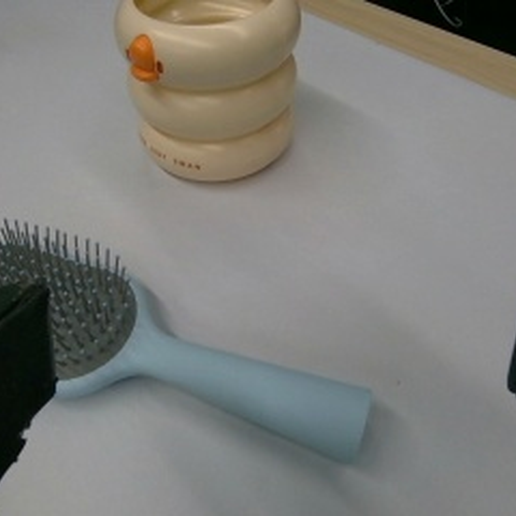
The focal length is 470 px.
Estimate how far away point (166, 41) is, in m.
0.229
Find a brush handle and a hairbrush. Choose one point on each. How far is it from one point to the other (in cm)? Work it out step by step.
Brush handle: pixel (299, 403), depth ≈ 18.6 cm
Hairbrush: pixel (112, 347), depth ≈ 21.1 cm
Gap across the image ≈ 8.3 cm
Depth gap = 21.1 − 18.6 = 2.5 cm
Distance = √(gap across the image² + depth gap²) = √(8.3² + 2.5²) = 8.7 cm
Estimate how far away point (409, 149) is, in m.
0.315
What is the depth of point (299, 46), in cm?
40.2
